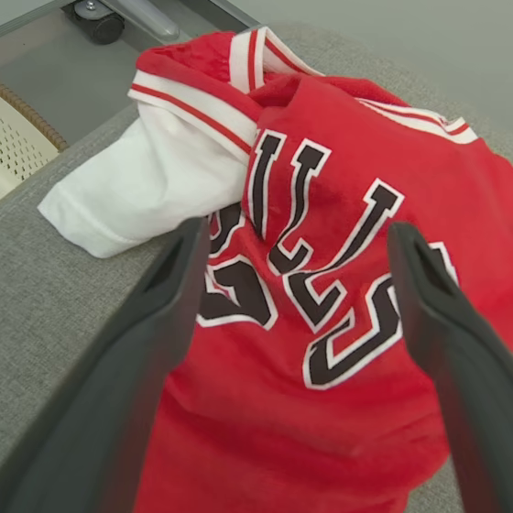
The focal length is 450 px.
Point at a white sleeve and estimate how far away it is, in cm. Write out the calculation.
Pixel: (165, 176)
Opposite edges: (86, 250), (206, 134)
Size in the image = √((206 - 86)² + (250 - 134)²) = 167 px
True size ≈ 7.6 cm
Depth = focal length · true size / size in the image = 450 · 7.6 / 167 = 20.5 cm
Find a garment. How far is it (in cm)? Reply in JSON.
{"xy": [296, 446], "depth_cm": 15.0}
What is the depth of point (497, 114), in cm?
61.9
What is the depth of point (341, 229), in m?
0.164
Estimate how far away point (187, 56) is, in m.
0.224
